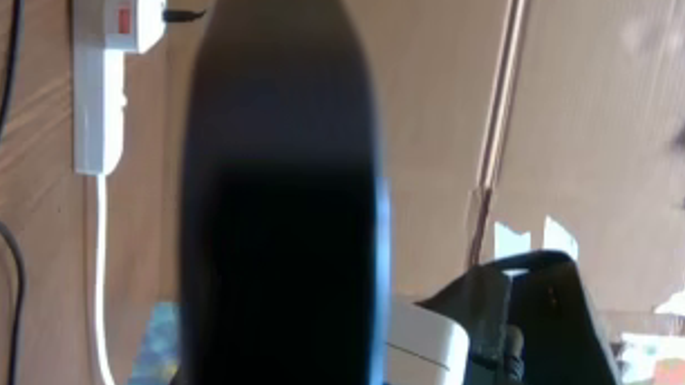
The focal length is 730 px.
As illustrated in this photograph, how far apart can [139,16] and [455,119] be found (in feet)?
1.864

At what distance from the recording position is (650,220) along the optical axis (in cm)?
104.8

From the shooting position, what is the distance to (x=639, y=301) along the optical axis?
110.0 centimetres

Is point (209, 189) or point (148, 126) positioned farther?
point (148, 126)

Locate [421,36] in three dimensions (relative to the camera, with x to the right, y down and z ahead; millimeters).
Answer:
(99, -199, 924)

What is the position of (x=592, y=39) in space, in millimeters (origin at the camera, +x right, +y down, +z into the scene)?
(315, -197, 940)

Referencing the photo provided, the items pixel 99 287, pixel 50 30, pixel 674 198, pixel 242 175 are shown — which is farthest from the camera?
pixel 674 198

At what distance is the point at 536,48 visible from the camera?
0.941 meters

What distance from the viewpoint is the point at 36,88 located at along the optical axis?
431mm

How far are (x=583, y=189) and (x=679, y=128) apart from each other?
14.5 centimetres

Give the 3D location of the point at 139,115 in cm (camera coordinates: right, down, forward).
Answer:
(-21.1, -8.0, 73.6)

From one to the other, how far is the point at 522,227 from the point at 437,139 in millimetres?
179

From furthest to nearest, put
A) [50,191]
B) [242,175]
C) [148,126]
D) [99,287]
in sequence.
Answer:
[148,126] > [99,287] > [50,191] > [242,175]

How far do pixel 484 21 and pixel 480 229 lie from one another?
0.291 metres

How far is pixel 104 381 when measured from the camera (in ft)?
2.270

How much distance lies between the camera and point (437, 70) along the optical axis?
3.096 feet

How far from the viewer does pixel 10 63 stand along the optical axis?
0.381 meters

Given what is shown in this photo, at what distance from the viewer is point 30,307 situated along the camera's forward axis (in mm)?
462

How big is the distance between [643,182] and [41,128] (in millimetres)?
830

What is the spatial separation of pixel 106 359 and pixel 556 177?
0.633 metres

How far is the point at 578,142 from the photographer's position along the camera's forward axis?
0.996 metres

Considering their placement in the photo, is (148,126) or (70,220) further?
(148,126)

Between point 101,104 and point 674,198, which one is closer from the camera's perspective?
point 101,104
